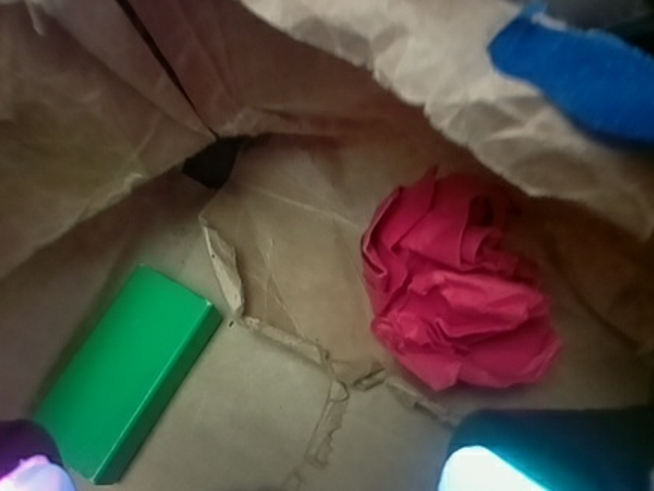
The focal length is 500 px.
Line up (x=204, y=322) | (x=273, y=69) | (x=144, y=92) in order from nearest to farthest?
(x=144, y=92) → (x=273, y=69) → (x=204, y=322)

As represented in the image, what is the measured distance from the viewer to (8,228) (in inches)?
4.41

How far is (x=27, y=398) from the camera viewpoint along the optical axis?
138 mm

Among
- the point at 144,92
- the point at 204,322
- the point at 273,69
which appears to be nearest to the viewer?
the point at 144,92

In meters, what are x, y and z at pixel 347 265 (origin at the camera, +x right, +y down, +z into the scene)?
(0.007, 0.007, 0.166)

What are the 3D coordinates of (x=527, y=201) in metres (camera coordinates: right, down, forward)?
(0.060, -0.013, 0.159)

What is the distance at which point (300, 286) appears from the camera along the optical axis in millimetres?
159

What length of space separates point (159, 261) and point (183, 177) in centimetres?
3.1

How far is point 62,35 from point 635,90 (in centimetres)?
8.7

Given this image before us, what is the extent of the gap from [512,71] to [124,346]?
4.78 inches

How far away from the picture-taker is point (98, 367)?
13.7 centimetres

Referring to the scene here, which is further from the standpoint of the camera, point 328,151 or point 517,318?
point 328,151

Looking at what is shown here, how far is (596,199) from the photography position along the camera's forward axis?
0.08 meters

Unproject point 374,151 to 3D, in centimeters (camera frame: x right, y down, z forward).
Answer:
(1.6, -3.2, 17.4)

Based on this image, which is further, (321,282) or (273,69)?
(321,282)

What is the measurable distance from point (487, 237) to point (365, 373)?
53mm

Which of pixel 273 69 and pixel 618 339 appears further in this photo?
pixel 618 339

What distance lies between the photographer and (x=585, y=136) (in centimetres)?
7.5

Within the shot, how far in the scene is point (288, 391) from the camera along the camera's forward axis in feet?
0.49

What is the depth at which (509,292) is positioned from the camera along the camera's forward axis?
0.12 m

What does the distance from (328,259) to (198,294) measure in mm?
45

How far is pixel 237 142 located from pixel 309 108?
43mm

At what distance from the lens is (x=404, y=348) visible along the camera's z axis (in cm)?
13.7
